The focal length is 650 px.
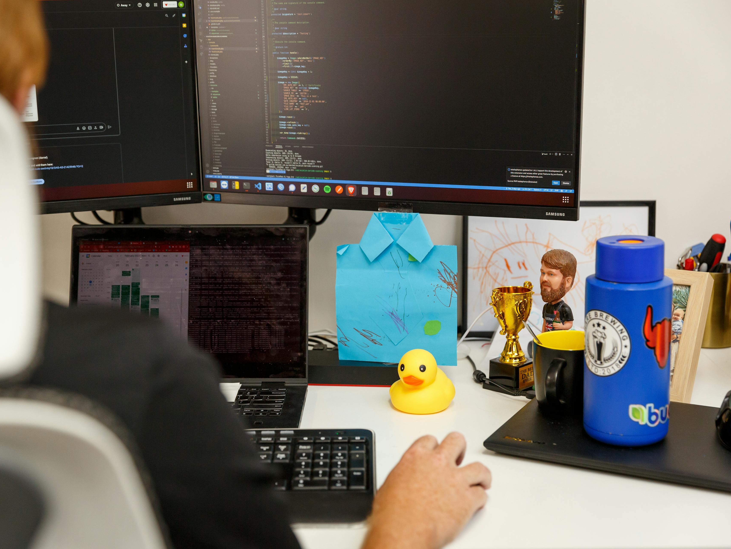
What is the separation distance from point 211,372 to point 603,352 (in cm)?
50

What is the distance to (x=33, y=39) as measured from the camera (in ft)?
1.15

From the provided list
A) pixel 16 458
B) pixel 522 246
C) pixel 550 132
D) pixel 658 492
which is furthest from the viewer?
pixel 522 246

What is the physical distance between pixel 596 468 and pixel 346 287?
478 mm

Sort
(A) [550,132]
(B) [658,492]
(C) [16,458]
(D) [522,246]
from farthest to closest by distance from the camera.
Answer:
1. (D) [522,246]
2. (A) [550,132]
3. (B) [658,492]
4. (C) [16,458]

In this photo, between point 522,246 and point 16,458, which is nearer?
point 16,458

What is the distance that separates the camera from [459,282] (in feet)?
3.88

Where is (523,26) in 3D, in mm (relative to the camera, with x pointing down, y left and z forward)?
(-333, -213, 882)

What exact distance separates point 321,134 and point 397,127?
0.39 ft

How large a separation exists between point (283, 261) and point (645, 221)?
645mm

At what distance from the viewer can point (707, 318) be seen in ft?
3.64

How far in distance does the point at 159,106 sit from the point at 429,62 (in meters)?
0.42

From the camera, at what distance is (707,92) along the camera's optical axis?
1139 mm

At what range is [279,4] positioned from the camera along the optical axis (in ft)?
3.15

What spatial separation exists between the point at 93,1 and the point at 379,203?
1.69 feet

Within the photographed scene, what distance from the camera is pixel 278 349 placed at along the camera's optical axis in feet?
3.30

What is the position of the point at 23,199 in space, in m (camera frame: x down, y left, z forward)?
(-0.03, 0.15, 0.28)

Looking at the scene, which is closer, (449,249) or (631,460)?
(631,460)

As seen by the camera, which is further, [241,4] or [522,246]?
[522,246]

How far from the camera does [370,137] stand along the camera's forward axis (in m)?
0.98

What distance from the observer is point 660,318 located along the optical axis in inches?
28.0

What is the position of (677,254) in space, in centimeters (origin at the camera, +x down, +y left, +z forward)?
(-4, -57, 119)

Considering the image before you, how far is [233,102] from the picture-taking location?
3.34 feet
